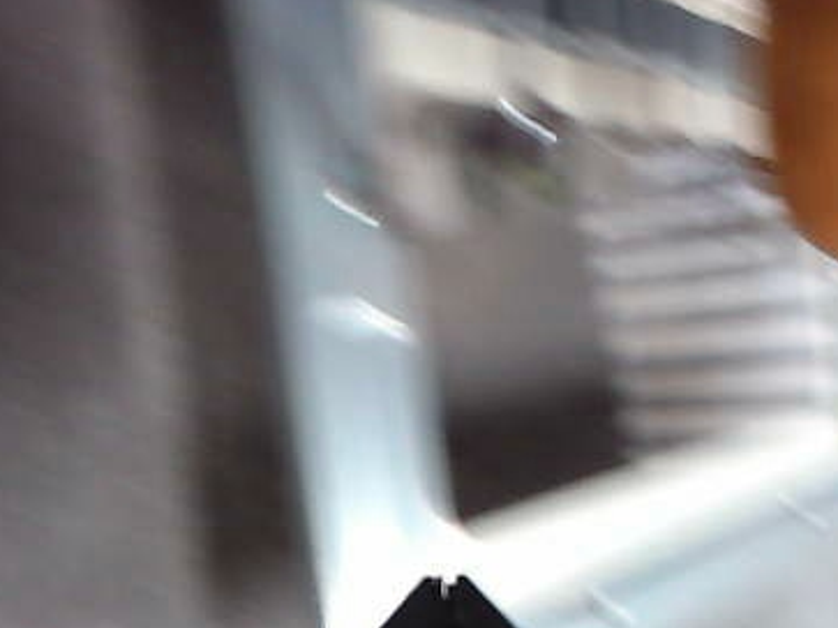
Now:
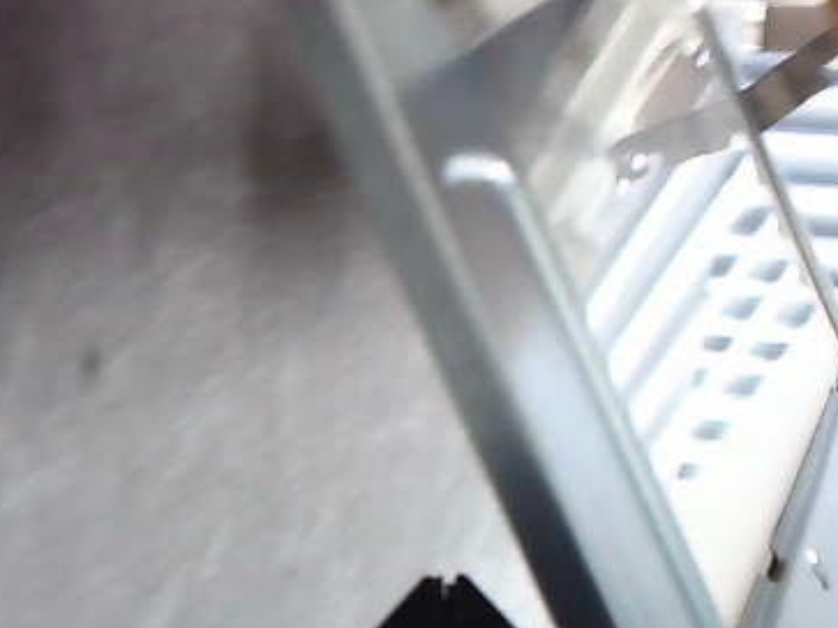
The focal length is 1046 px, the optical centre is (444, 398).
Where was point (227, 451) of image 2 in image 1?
hidden
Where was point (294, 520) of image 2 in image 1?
hidden
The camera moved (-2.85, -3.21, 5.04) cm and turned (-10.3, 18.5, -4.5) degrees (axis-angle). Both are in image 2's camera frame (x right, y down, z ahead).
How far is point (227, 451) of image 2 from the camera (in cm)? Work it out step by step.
Match in image 1: hidden, so can't triangulate
Depth by eye ≈ 23.7 cm
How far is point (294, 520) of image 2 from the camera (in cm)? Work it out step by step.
Match in image 1: hidden, so can't triangulate
Depth by eye ≈ 27.2 cm
